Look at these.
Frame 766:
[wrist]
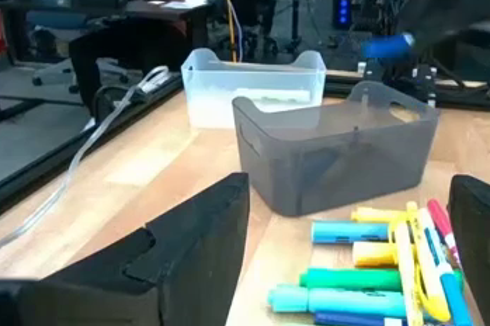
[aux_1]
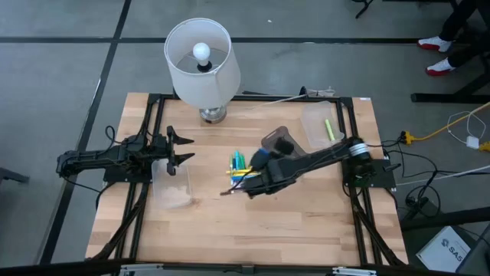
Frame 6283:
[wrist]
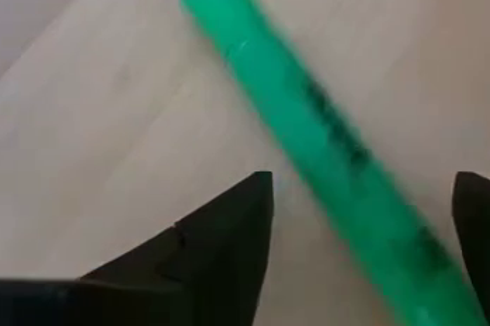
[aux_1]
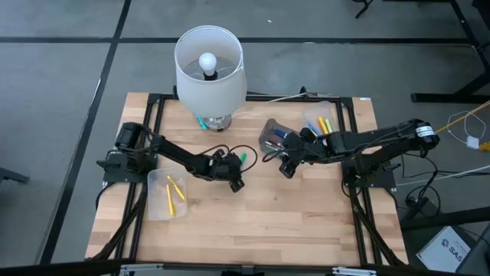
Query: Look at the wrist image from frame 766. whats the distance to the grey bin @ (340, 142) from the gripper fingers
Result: about 30.6 centimetres
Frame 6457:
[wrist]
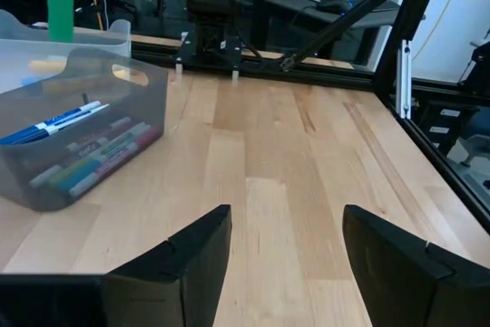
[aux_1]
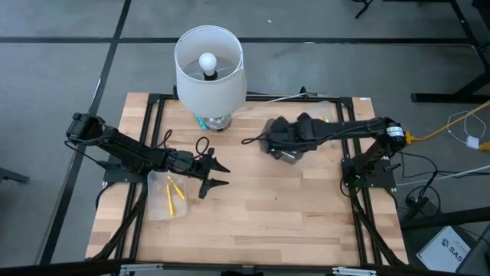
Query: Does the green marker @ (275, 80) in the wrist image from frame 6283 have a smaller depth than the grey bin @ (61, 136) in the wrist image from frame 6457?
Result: yes
